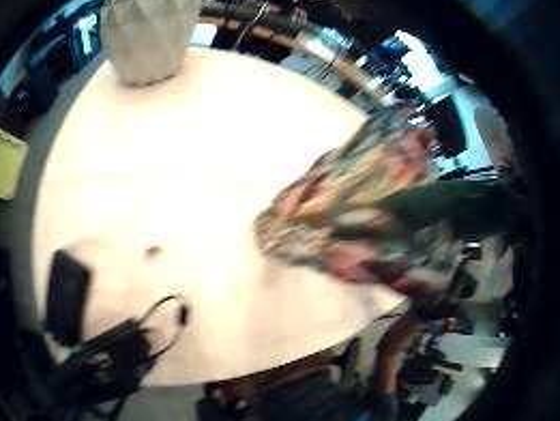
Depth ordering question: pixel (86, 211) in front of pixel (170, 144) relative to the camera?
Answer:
yes
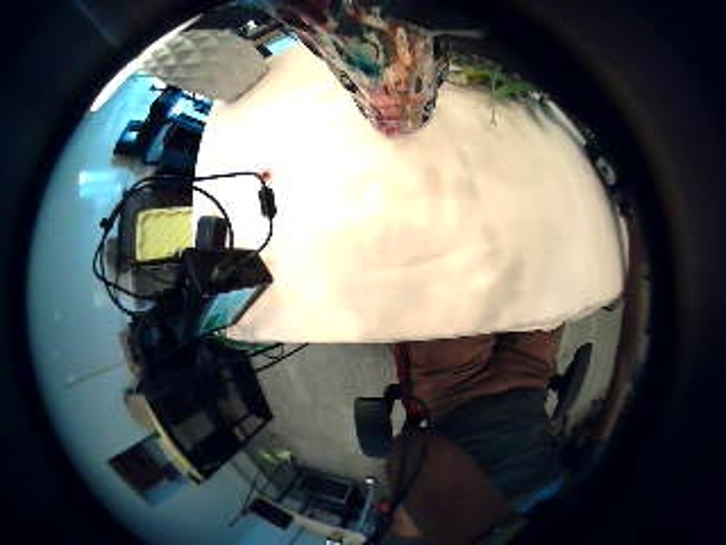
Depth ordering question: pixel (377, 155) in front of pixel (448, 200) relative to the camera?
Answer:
no
